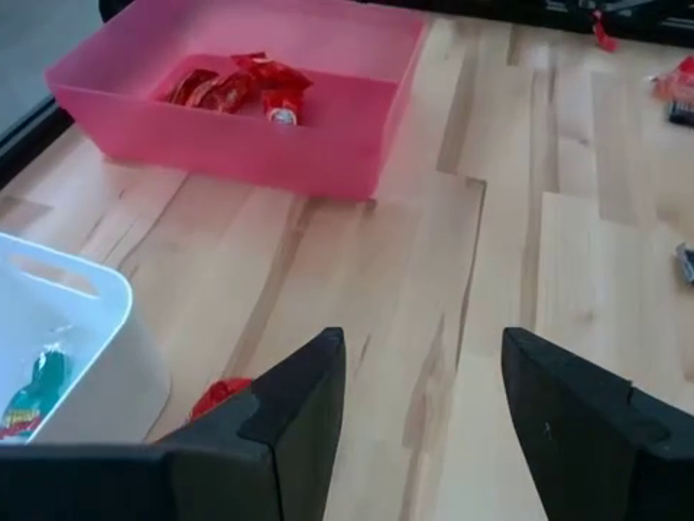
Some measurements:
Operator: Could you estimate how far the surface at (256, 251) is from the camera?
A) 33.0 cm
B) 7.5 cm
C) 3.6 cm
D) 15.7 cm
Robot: A
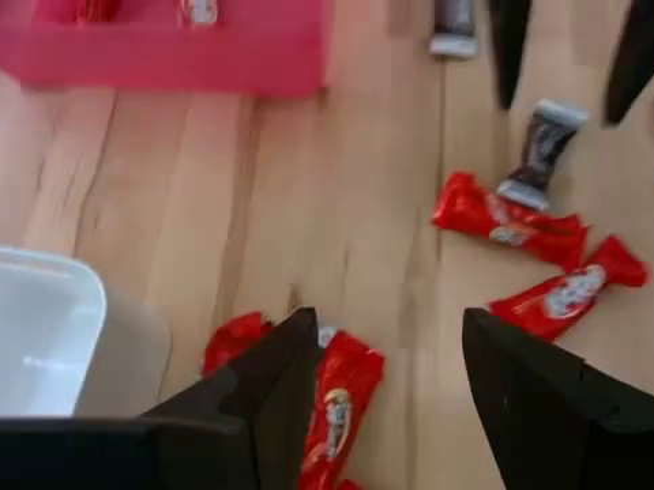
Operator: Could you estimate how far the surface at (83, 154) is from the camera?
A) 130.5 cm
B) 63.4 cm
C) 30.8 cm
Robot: C
